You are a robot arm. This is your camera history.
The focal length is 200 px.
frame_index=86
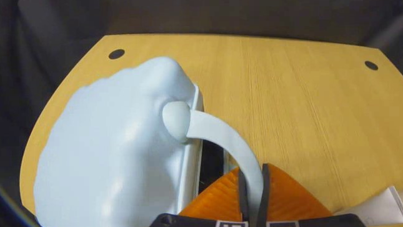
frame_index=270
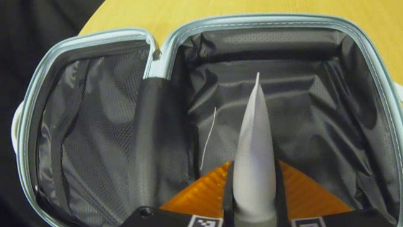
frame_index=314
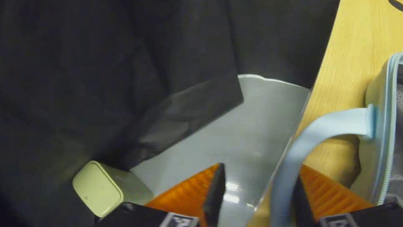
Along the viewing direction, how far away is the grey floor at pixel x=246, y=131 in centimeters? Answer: 77.3 cm
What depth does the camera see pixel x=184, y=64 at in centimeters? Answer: 61.2 cm
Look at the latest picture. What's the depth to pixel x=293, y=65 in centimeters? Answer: 70.1 cm
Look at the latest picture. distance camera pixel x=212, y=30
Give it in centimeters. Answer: 55.9 cm
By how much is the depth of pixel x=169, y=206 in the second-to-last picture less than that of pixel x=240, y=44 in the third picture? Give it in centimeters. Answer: 60.5 cm
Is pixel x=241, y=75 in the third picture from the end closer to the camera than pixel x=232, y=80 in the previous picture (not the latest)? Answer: no
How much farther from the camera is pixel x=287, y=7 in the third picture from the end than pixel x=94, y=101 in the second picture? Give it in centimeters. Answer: 23.7 cm
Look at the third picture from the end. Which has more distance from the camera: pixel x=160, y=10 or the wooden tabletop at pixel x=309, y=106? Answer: pixel x=160, y=10
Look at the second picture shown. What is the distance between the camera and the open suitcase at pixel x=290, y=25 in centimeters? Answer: 17.9 cm
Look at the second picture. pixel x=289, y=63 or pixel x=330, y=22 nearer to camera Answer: pixel x=330, y=22
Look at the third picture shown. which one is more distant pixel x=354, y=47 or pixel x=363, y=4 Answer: pixel x=363, y=4
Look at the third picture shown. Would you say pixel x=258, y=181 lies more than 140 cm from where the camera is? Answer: no
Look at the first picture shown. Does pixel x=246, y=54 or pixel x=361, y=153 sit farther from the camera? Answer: pixel x=246, y=54
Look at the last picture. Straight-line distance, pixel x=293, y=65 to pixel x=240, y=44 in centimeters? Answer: 23.0 cm
